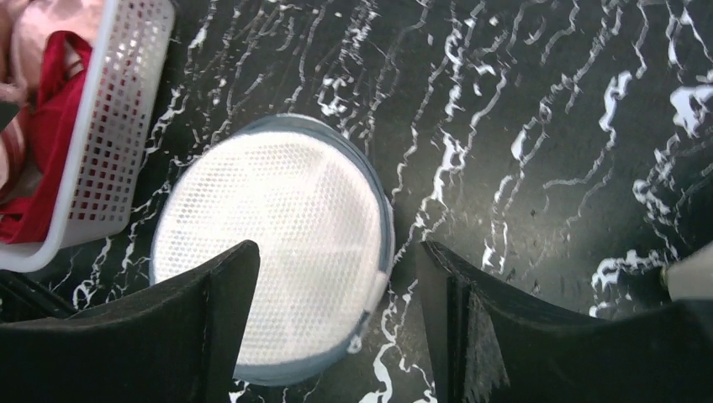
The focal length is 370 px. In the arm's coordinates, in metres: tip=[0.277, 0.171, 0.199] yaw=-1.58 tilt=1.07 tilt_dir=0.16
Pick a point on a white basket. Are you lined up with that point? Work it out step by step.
White basket: at (92, 206)
Going straight down, the gripper lands at: (376, 252)
Offset right in the picture ≈ -0.290 m
Offset up in the picture ≈ 0.051 m
Picture right, in the arm's axes = (cos(yaw), sin(yaw)) = (cos(-1.58), sin(-1.58)) = (-0.009, -1.000)
Picture up, in the arm's axes = (-sin(yaw), cos(yaw)) = (1.000, -0.009)
Move = offset right × picture right + offset up × picture up = -0.290 × (-0.009, -1.000) + 0.051 × (1.000, -0.009) = (0.054, 0.290) m
Goal = tip + move = (0.277, 0.171) + (0.054, 0.290) = (0.331, 0.461) m
Distance to move = √(0.054² + 0.290²) = 0.295 m
Lined up (within 0.02 m)? 0.295 ≥ 0.02, so no
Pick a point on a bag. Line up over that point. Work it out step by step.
Bag: at (28, 222)
Going straight down, the gripper lands at: (376, 252)
Offset right in the picture ≈ -0.298 m
Offset up in the picture ≈ 0.030 m
Picture right, in the arm's axes = (cos(yaw), sin(yaw)) = (cos(-1.58), sin(-1.58)) = (-0.009, -1.000)
Picture up, in the arm's axes = (-sin(yaw), cos(yaw)) = (1.000, -0.009)
Move = offset right × picture right + offset up × picture up = -0.298 × (-0.009, -1.000) + 0.030 × (1.000, -0.009) = (0.033, 0.298) m
Goal = tip + move = (0.277, 0.171) + (0.033, 0.298) = (0.310, 0.469) m
Distance to move = √(0.033² + 0.298²) = 0.300 m
Lined up before the move (within 0.02 m)? 0.300 ≥ 0.02, so no
